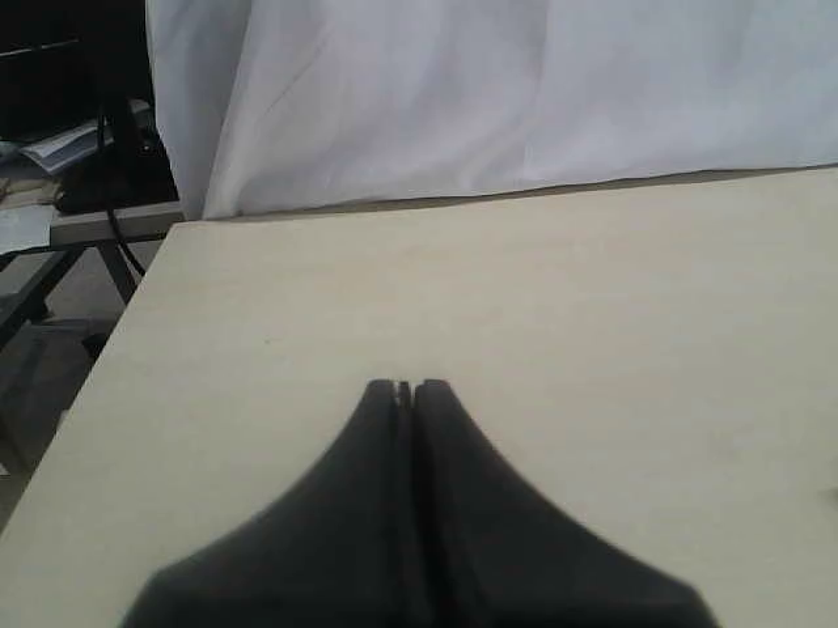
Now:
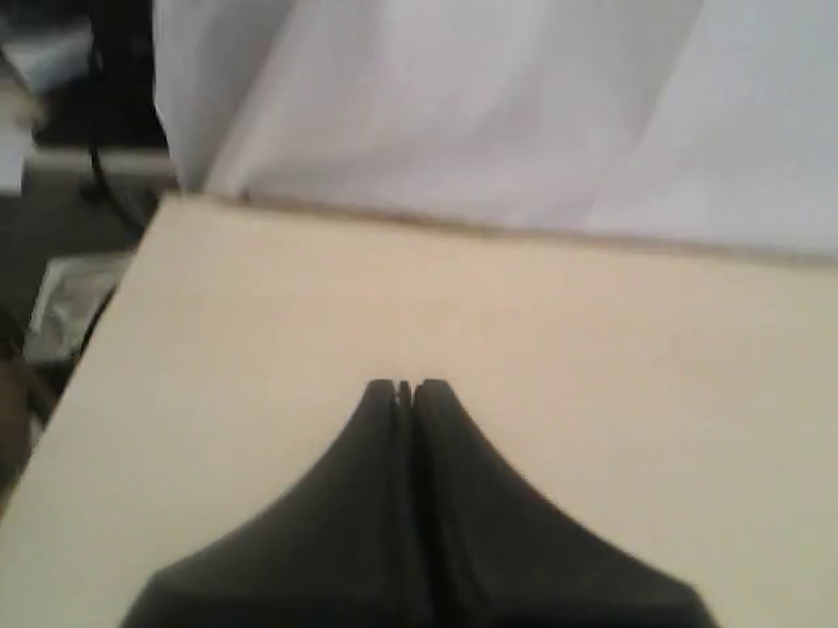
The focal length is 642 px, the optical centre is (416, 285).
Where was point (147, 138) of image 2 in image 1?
[152, 197]
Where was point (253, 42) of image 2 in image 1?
[234, 68]
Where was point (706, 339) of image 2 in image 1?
[631, 228]
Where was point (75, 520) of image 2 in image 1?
[115, 400]
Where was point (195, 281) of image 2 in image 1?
[202, 260]
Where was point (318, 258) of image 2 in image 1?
[304, 233]
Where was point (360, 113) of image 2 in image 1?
[323, 108]
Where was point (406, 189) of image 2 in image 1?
[370, 174]
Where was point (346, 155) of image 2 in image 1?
[317, 150]
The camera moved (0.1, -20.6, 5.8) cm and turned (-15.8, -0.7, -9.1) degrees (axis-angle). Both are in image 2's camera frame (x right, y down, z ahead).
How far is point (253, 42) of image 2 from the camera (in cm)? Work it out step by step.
In image 1: (234, 68)
Lens distortion: small
With the camera's turn undone = (234, 68) rotated by (15.8, 0.7, 9.1) degrees = (272, -186)
Parallax in y = -186 - 42 = -228 px
Pixels from centre = -186 - 285 = -471 px
Depth = (focal length * move down - pixels from centre * move ahead) / parallax = (642 * (-20.6) - (-471) * 5.8) / (-228) = (-13225.2 - (-2731.8)) / (-228) = -10493.4 / (-228) = 46.0 cm
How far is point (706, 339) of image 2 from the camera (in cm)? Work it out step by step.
In image 1: (631, 228)
Lens distortion: small
With the camera's turn undone = (631, 228) rotated by (15.8, 0.7, 9.1) degrees = (674, 79)
Parallax in y = 79 - 339 = -260 px
Pixels from centre = 79 - 285 = -206 px
Depth = (focal length * move down - pixels from centre * move ahead) / parallax = (642 * (-20.6) - (-206) * 5.8) / (-260) = (-13225.2 - (-1194.8)) / (-260) = -12030.4 / (-260) = 46.3 cm
